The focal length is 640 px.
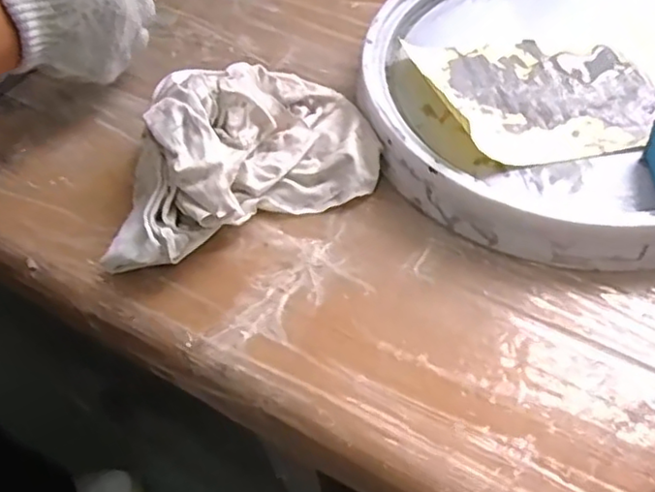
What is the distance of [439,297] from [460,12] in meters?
0.26

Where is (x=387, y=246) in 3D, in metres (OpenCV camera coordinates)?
(0.037, 0.000, 0.393)

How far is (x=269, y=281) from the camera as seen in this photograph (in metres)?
0.38

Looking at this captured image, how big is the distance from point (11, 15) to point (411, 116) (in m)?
0.27

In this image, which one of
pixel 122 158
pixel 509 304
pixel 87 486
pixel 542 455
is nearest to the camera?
pixel 542 455

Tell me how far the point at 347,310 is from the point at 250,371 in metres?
0.07

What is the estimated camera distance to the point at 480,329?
14.07 inches

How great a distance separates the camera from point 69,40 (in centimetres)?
43.0

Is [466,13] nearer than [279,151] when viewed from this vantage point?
No

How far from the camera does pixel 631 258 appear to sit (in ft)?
1.20

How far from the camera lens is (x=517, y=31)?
0.48 metres

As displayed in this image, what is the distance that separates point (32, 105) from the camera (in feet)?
1.64

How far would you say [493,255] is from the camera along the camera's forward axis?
0.39 meters

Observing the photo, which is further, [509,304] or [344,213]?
[344,213]

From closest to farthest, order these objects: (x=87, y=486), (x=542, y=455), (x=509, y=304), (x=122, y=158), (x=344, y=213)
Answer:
1. (x=542, y=455)
2. (x=509, y=304)
3. (x=344, y=213)
4. (x=122, y=158)
5. (x=87, y=486)

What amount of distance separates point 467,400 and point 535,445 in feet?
0.13

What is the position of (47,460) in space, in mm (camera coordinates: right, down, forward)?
(-429, 329, 980)

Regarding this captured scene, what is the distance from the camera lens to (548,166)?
1.304ft

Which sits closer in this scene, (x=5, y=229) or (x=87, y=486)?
(x=5, y=229)

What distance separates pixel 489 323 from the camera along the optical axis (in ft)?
1.18

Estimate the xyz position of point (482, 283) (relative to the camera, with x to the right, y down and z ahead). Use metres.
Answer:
(0.091, 0.022, 0.374)

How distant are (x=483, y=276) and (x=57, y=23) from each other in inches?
12.58

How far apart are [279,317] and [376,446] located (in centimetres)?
9.2
